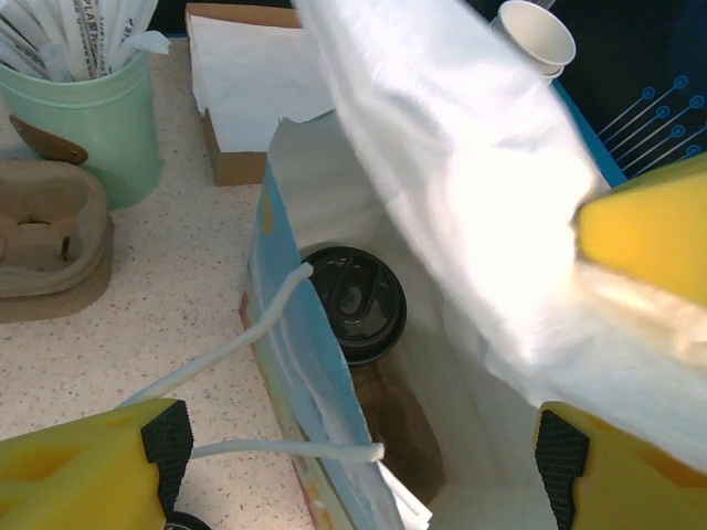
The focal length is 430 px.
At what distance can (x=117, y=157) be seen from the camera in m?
0.354

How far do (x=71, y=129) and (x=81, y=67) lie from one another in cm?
4.4

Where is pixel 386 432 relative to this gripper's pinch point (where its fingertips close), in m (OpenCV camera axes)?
(0.027, 0.112, 0.280)

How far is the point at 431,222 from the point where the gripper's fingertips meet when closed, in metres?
0.049

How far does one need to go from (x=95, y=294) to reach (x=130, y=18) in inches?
7.82

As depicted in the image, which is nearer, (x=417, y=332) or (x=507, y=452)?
(x=507, y=452)

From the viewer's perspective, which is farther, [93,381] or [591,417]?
[93,381]

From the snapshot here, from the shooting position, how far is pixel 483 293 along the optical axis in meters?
0.104

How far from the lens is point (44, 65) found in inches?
11.18

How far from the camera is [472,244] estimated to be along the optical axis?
103 mm

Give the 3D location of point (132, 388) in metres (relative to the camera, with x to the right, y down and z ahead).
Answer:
(-0.183, 0.102, 0.352)

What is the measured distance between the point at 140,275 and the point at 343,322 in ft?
0.709

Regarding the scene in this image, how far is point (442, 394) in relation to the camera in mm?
340

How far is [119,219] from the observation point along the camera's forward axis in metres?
0.407

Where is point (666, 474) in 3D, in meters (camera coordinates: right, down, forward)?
(0.049, 0.033, 0.066)

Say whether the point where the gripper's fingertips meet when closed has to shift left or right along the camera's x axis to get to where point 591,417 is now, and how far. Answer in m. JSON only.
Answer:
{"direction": "right", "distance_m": 0.043}

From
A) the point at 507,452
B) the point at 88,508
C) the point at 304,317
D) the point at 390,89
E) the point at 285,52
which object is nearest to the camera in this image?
the point at 88,508

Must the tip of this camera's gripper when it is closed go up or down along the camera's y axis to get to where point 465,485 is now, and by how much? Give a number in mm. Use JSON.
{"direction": "down", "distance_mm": 141}

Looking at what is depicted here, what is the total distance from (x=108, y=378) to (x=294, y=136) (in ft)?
0.927

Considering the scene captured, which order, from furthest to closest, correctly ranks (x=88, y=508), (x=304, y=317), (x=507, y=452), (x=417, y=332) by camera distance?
1. (x=417, y=332)
2. (x=507, y=452)
3. (x=304, y=317)
4. (x=88, y=508)

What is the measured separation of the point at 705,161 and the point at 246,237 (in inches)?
15.21

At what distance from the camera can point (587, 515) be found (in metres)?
0.073

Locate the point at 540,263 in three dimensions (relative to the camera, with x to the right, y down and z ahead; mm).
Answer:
(49, 0, 111)

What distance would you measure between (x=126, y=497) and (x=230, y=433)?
1.034 feet

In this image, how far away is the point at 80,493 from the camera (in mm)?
60

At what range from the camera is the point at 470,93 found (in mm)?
111

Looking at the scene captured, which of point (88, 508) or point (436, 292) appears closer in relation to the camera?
point (88, 508)
